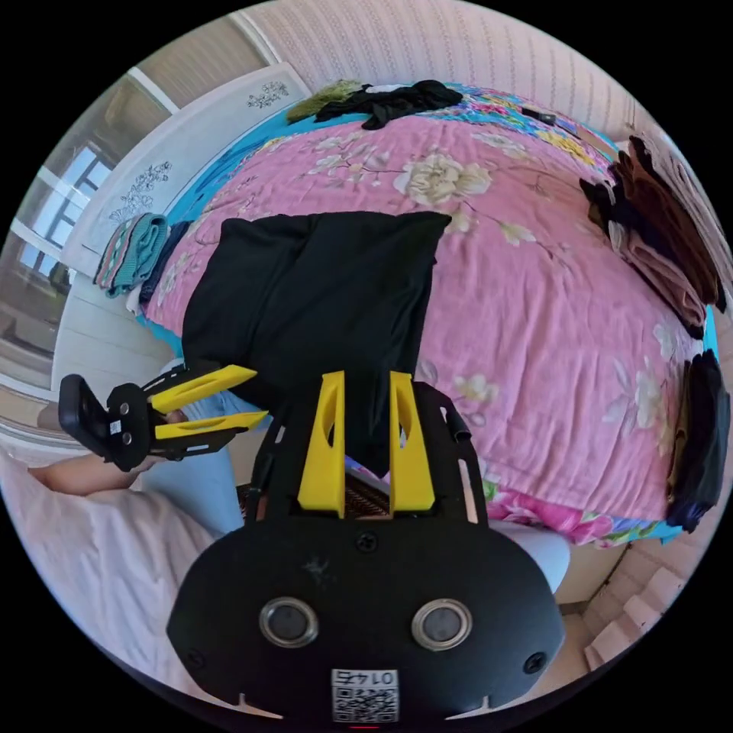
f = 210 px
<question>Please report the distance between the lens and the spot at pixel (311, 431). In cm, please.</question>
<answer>About 8.1cm</answer>
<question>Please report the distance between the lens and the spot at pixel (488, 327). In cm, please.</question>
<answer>About 19.3cm</answer>
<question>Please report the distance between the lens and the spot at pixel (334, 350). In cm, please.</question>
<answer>About 21.7cm</answer>
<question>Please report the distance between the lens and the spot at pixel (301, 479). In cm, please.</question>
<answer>About 6.4cm</answer>
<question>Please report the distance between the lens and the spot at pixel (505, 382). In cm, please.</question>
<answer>About 18.0cm</answer>
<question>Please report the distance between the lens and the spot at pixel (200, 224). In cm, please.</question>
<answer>About 41.2cm</answer>
